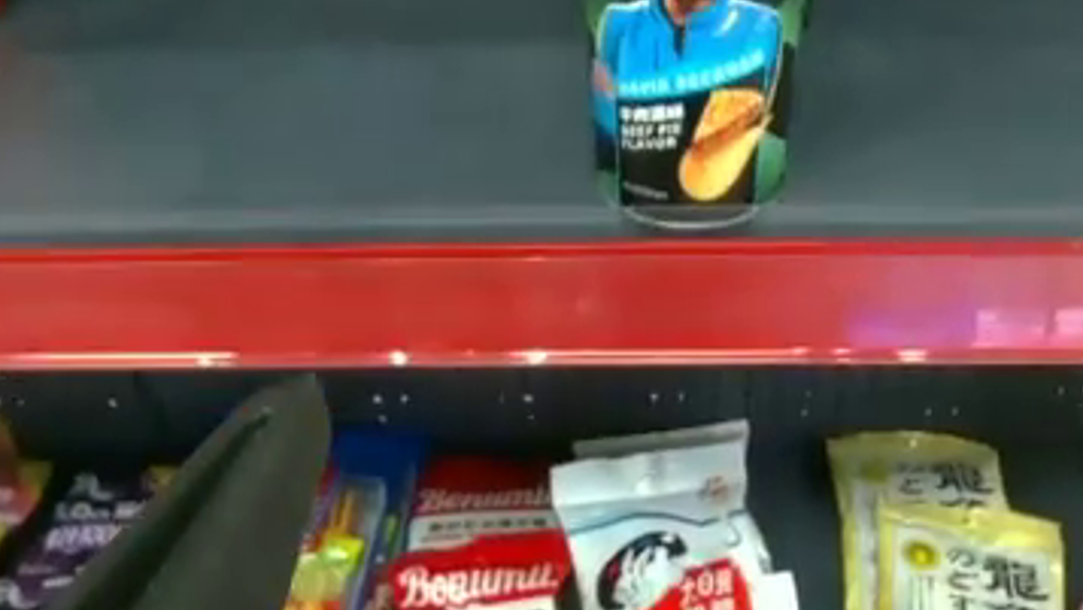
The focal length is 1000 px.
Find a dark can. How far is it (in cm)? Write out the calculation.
Location: (702, 50)
Edges: (593, 63), (793, 63)
Size in the image = 793 - 593 = 200 px
True size: about 5.8 cm
Distance from the camera = focal length * true size / size in the image = 1000 * 5.8 / 200 = 29.0 cm
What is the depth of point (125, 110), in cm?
39.5
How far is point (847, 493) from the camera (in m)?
0.754
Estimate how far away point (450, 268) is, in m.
0.320
